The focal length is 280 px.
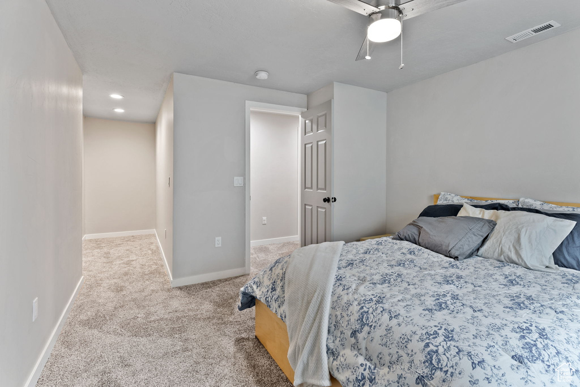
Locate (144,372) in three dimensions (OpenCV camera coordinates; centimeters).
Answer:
(-88, 107, 169)

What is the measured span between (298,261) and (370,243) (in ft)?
2.57

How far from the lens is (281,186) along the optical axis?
5.02 meters

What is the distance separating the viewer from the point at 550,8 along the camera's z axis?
1.88m

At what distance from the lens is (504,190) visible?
2.58 m

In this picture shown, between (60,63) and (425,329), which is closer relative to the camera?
(425,329)

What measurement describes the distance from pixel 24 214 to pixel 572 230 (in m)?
3.17

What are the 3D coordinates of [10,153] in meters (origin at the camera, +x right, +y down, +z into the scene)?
(-1.32, -0.19, 1.33)

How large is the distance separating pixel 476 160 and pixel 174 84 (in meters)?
3.20

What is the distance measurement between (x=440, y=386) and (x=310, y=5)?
2097 millimetres

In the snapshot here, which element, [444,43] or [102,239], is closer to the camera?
[444,43]

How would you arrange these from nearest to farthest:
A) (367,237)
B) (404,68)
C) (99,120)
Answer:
(404,68)
(367,237)
(99,120)

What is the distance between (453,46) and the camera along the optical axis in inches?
95.7

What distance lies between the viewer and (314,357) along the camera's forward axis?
1.29 m

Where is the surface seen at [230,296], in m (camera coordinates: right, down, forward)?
(-0.59, 1.02, 2.78)

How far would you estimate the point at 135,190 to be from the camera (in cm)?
553

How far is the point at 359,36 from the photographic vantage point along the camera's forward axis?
2.25m

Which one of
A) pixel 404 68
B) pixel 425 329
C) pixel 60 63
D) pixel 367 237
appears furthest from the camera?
pixel 367 237

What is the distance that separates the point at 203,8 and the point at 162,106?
102 inches

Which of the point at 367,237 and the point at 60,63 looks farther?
the point at 367,237

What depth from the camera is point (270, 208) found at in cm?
494

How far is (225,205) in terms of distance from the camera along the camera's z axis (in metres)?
3.31

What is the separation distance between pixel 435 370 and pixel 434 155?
2.76 meters
